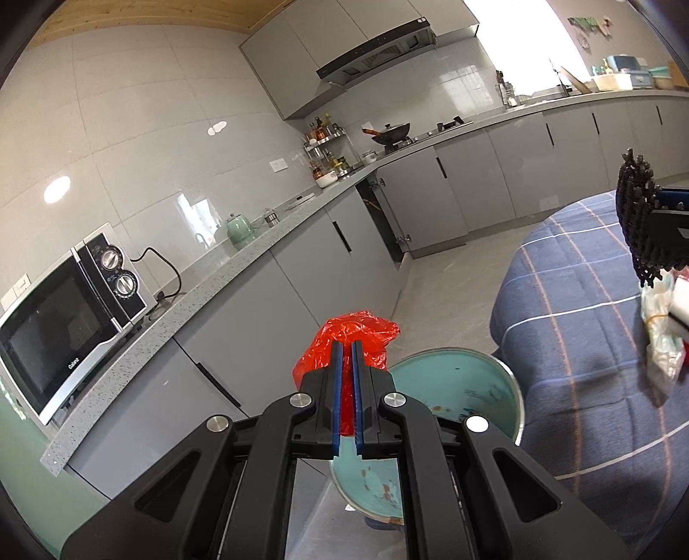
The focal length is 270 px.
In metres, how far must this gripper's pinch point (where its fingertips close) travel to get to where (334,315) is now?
0.849

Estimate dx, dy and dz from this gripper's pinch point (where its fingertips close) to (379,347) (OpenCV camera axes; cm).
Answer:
(1.8, -0.1, 0.5)

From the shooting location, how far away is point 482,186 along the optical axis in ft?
4.978

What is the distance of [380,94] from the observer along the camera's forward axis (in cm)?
184.0

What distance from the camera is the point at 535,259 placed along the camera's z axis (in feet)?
1.093

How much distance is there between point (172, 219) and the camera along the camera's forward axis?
1052 millimetres

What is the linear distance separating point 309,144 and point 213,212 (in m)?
1.205

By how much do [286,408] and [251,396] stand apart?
0.618 m

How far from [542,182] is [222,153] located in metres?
2.066

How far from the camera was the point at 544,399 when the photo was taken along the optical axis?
6.62 inches

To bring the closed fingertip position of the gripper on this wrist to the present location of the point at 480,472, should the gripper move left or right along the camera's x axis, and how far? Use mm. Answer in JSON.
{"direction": "right", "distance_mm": 34}

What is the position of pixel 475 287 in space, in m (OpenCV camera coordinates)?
(0.715, 0.023, 1.336)

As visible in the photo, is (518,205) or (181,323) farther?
(518,205)

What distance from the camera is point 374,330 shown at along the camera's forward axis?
0.483 ft

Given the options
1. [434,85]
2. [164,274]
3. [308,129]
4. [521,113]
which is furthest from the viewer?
[308,129]

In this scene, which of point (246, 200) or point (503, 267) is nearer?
point (503, 267)

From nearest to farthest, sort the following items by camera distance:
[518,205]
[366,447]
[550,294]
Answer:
[366,447], [550,294], [518,205]

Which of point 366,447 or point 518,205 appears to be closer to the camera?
point 366,447

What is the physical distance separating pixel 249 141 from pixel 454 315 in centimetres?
169.8

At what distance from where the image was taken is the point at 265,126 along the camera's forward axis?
68.19 inches

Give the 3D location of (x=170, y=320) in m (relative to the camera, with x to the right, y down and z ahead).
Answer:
(-0.356, 0.076, 0.456)

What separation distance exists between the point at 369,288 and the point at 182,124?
142.3 centimetres

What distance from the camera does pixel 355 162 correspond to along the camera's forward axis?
225.7 centimetres

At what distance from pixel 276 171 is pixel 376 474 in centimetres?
188.1

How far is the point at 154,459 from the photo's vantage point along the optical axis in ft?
1.115

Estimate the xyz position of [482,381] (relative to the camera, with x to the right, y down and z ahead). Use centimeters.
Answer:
(17.7, 12.6, 29.3)

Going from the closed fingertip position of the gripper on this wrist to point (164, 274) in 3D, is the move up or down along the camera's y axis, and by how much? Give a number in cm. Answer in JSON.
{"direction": "up", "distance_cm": 7.5}
